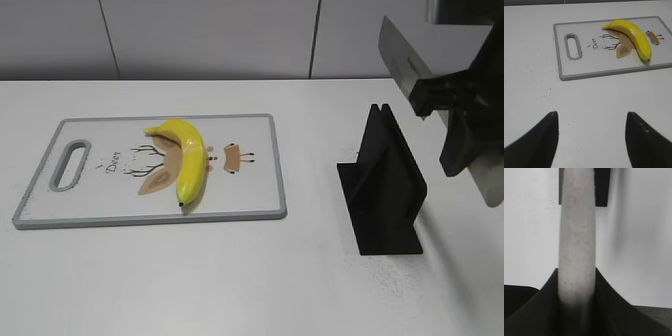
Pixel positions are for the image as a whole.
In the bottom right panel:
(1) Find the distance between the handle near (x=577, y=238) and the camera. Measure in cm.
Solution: 8.9 cm.
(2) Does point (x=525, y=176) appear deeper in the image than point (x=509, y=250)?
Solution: No.
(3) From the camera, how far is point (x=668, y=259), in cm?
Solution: 32.0 cm.
